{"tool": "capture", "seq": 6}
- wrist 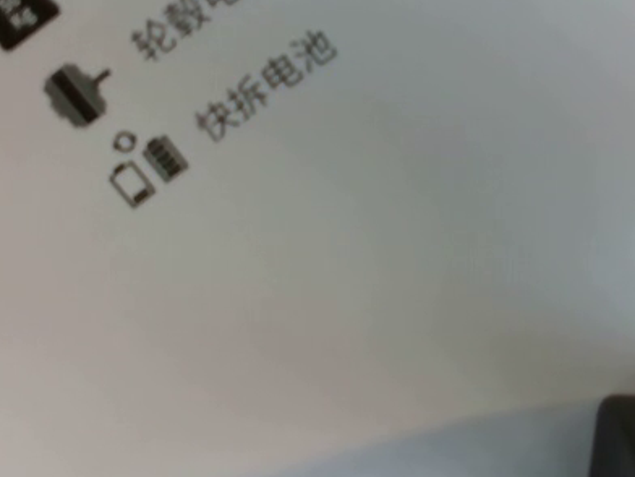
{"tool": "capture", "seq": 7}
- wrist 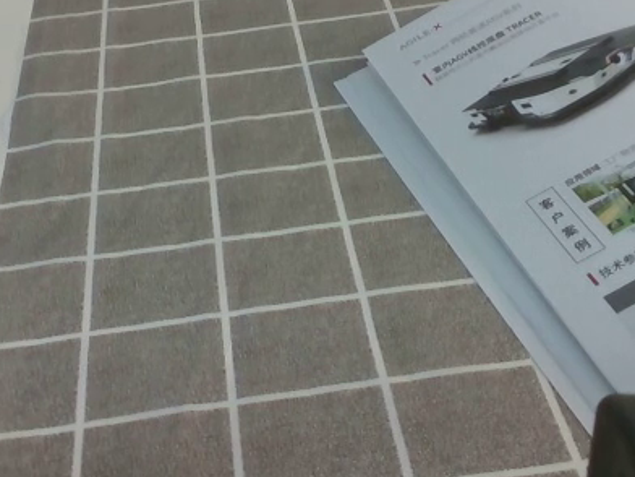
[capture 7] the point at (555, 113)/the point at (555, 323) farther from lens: the point at (555, 113)
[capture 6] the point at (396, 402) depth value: 15 centimeters
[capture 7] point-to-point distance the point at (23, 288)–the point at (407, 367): 15 centimeters
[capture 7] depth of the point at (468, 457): 29 centimeters
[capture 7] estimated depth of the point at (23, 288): 36 centimeters
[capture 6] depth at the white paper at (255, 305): 14 centimeters
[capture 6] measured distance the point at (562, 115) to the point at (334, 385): 5 centimeters
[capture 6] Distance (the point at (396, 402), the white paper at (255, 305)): 3 centimeters
